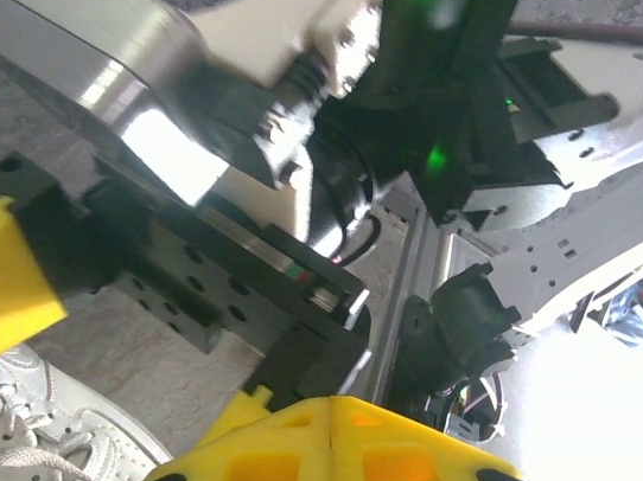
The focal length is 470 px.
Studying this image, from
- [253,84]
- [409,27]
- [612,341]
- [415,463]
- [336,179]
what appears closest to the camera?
[415,463]

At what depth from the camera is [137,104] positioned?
0.08 m

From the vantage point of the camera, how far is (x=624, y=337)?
76.9cm

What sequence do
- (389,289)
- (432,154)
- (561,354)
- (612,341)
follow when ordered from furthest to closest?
(612,341) → (561,354) → (389,289) → (432,154)

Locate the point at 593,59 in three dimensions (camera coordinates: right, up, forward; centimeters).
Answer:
(12.8, 8.5, 21.8)

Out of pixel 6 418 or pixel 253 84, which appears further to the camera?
pixel 6 418

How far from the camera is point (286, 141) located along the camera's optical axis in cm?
10.4

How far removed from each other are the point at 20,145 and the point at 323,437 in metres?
0.50

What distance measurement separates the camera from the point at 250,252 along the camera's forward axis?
5.03 inches

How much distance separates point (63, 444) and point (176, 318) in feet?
0.49

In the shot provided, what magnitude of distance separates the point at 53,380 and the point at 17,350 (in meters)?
0.03

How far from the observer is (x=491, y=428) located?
502 millimetres

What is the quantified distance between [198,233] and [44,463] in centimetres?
19.3

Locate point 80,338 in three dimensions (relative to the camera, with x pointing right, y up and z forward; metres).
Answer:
(-0.189, -0.077, 0.360)

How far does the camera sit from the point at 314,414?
3.19 inches

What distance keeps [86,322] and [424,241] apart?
18.36 inches

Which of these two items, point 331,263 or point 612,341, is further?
point 612,341

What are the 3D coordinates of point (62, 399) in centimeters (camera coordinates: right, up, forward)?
(-15.6, -9.6, 27.5)

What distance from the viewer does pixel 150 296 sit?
0.542ft

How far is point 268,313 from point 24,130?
46.2 cm

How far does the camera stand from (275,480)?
0.07 metres

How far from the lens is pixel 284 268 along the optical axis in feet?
0.42

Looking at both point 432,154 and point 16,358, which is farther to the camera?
point 16,358
